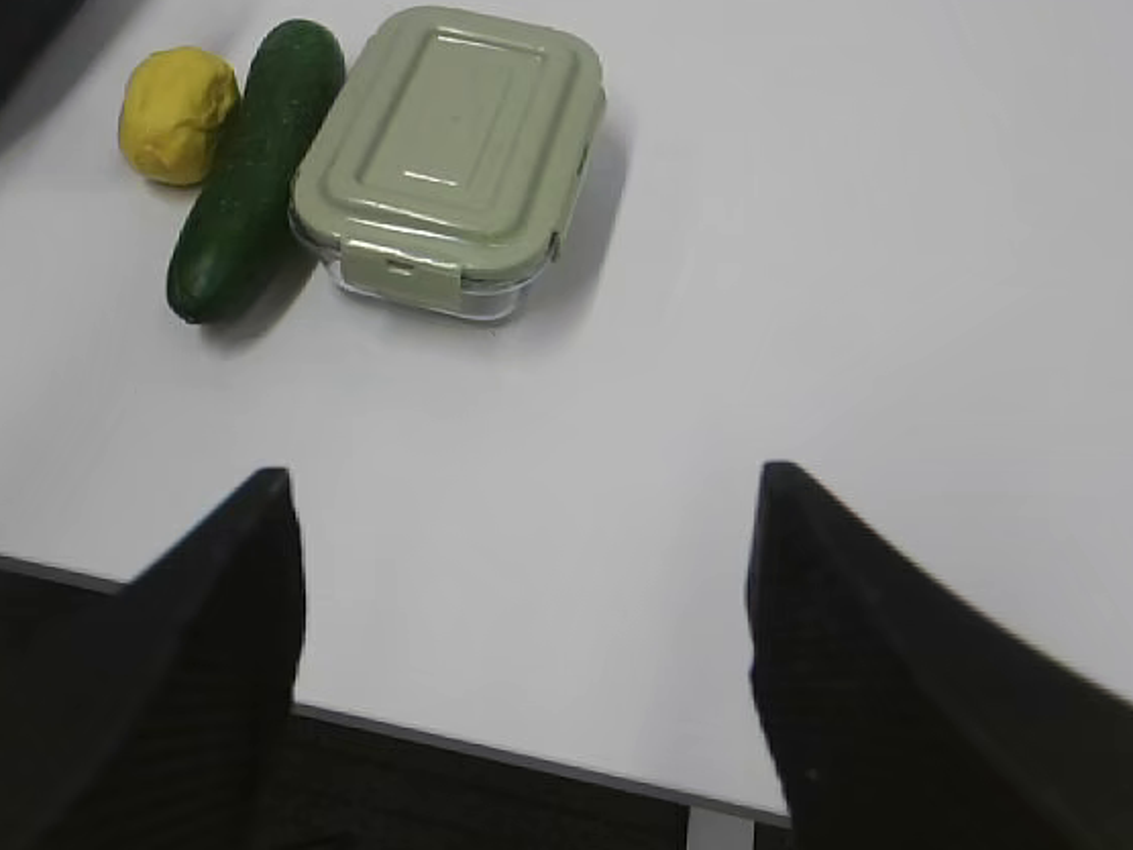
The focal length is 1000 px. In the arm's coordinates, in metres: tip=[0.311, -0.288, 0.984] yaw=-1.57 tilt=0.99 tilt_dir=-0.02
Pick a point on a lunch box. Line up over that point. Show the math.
Lunch box: pixel (451, 147)
Spot straight below the gripper: (485, 794)
Offset right in the image ≈ -0.016 m
Offset up in the image ≈ 0.221 m
Image right, in the arm's axes = (cos(yaw), sin(yaw)) = (cos(-1.57), sin(-1.57)) = (0.001, -1.000)
Image up, in the arm's axes = (-sin(yaw), cos(yaw)) = (1.000, 0.001)
Move = offset right * image right + offset up * image up = -0.016 * (0.001, -1.000) + 0.221 * (1.000, 0.001) = (0.221, 0.016) m
Goal = tip + move = (0.311, -0.288) + (0.221, 0.016) = (0.532, -0.272) m
Length of the move = sqrt(0.221^2 + 0.016^2) = 0.222 m
Lined up before moving (within 0.02 m)? 0.222 >= 0.02, so no
